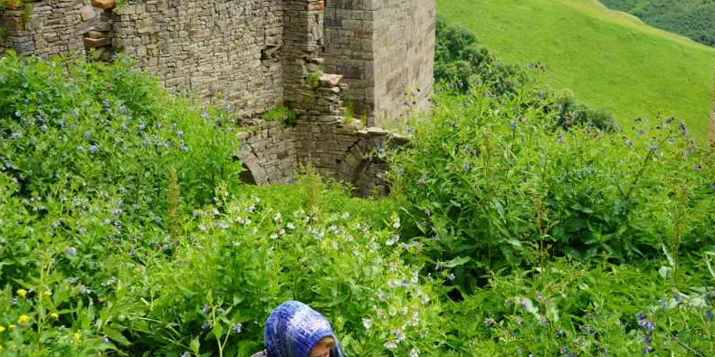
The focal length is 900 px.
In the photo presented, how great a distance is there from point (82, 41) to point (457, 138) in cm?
515

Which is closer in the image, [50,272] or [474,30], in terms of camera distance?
[50,272]

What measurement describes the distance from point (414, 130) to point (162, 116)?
2281 mm

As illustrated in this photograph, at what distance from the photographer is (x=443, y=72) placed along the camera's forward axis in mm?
24515

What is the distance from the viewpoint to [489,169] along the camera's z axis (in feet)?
20.5

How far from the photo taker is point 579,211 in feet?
21.1

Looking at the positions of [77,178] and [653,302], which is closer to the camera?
[653,302]

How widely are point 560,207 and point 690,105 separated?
95.6 feet

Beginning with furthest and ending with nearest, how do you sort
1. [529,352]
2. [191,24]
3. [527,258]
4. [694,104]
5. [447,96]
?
[694,104], [191,24], [447,96], [527,258], [529,352]

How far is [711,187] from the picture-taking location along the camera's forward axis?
7.05 metres

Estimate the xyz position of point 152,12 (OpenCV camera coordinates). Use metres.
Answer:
(-2.46, -2.00, 10.82)

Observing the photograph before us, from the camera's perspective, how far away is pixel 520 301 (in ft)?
16.8

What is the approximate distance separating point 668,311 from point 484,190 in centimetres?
204

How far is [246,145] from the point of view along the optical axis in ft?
40.6

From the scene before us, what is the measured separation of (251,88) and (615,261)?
7201mm

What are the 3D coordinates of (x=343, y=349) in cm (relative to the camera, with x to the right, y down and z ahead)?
(-7, 87, 457)

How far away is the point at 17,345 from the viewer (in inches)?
143

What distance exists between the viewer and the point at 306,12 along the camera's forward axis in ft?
41.1

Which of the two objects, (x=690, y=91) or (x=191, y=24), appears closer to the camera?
(x=191, y=24)

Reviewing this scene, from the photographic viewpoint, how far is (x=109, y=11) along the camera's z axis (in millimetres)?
10397

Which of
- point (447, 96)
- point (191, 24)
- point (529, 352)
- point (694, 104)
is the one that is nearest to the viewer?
point (529, 352)

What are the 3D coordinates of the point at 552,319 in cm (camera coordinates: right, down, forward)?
(105, 76, 485)

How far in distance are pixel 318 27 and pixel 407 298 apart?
26.3 ft
